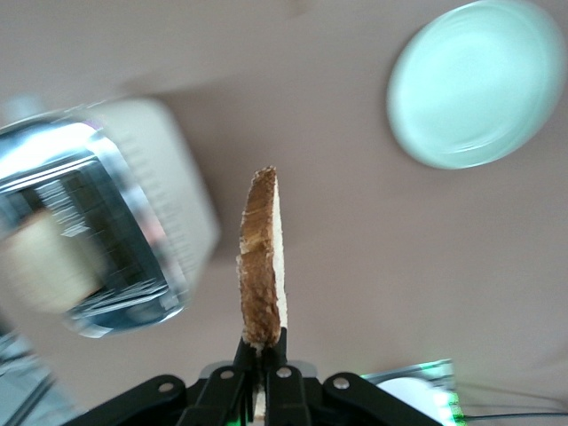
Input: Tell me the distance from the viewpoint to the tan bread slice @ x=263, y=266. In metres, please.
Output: It's about 0.127 m away.
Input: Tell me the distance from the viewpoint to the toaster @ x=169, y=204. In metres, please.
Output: It's about 0.400 m away.
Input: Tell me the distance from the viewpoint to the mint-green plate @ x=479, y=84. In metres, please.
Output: It's about 0.442 m away.
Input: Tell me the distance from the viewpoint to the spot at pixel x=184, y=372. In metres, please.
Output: It's about 0.675 m away.
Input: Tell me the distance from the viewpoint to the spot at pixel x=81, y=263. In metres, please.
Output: It's about 0.365 m away.
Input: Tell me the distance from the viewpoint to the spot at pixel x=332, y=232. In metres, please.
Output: It's about 0.543 m away.
